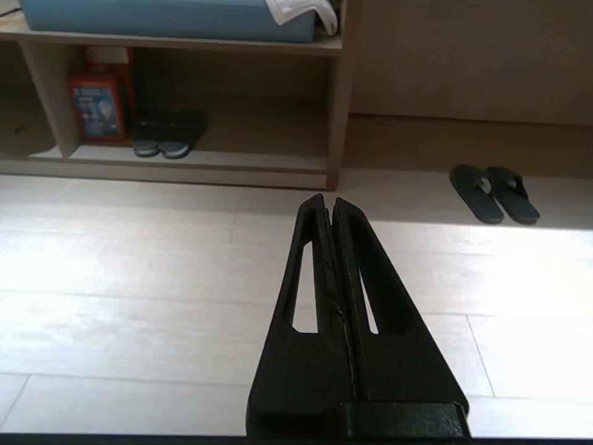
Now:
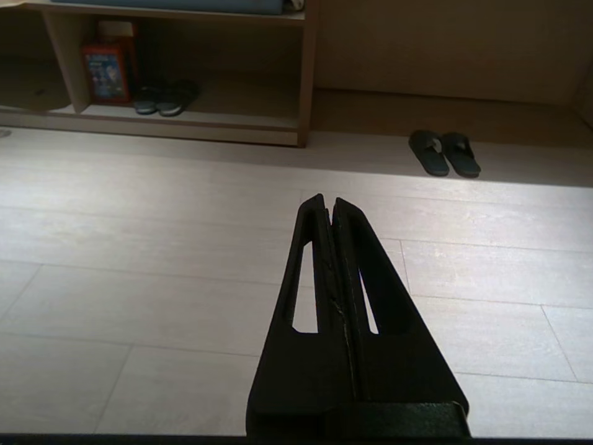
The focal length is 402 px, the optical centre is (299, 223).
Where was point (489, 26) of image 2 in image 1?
[531, 44]
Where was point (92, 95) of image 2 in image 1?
[82, 135]
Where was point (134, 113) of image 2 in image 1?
[133, 156]
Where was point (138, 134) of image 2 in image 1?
[138, 180]
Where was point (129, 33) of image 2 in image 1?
[124, 59]
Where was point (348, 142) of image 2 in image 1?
[382, 182]
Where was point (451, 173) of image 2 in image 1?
[505, 219]
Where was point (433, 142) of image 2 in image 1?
[481, 181]
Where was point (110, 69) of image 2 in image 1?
[102, 104]
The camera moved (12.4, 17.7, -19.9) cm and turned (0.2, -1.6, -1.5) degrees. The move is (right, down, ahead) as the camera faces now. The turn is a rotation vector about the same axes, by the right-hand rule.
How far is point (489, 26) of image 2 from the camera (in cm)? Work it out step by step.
Same point in image 1: (531, 44)
Lens distortion: small
Corrected for the turn = (531, 44) rotated by (-0.2, 1.6, 1.5) degrees = (551, 49)
Parallax in x = 551 - 489 = 62 px
Pixels from centre = 551 - 299 = 252 px
Depth = (focal length * move right - pixels from centre * move ahead) / parallax = (402 * 12.4 - 252 * (-19.9)) / 62 = (4984.8 - (-5014.8)) / 62 = 9999.6 / 62 = 161.3 cm
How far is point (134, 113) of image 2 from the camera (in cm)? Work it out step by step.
Same point in image 1: (133, 156)
Lens distortion: small
Corrected for the turn = (133, 156) rotated by (-0.2, 1.6, 1.5) degrees = (148, 154)
Parallax in y = 154 - 113 = 41 px
Pixels from centre = 154 - 223 = -69 px
Depth = (focal length * move down - pixels from centre * move ahead) / parallax = (402 * 17.7 - (-69) * (-19.9)) / 41 = (7115.4 - 1373.1) / 41 = 5742.3 / 41 = 140.1 cm
